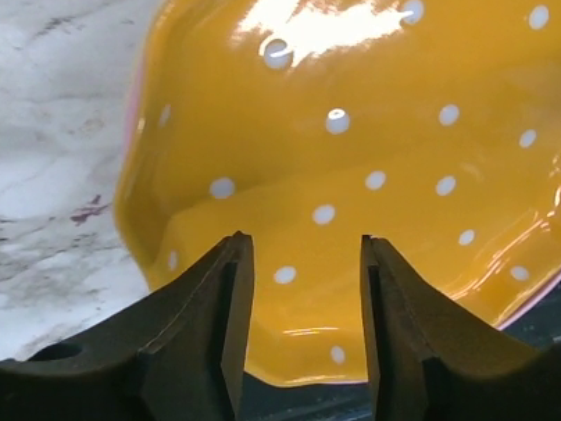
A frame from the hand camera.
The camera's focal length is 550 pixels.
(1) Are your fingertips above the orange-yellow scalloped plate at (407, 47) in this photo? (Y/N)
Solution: N
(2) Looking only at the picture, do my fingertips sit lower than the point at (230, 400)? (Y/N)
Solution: N
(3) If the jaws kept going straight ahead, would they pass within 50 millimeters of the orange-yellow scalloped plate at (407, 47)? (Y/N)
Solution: Y
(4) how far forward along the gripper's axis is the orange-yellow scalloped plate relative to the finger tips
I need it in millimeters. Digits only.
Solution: 61
